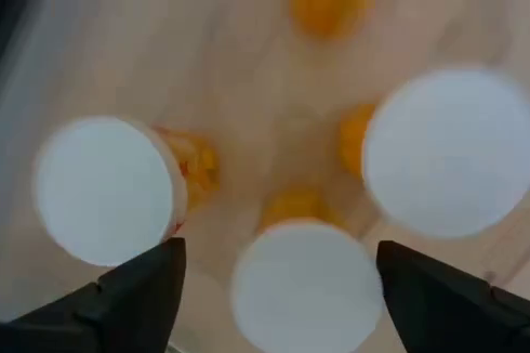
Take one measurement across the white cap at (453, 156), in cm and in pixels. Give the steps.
Real size ~ 4.1 cm
Endpoints: (453, 69), (453, 236)
Size in the image = 236 - 69 = 167 px
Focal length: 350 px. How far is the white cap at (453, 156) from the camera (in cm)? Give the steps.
Depth = focal length * real size / size in the image = 350 * 4.1 / 167 = 8.6 cm
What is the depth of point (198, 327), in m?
0.182
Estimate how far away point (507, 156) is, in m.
0.084
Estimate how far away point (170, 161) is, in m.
0.096
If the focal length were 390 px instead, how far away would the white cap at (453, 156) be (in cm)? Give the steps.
Depth = focal length * real size / size in the image = 390 * 4.1 / 167 = 9.6 cm
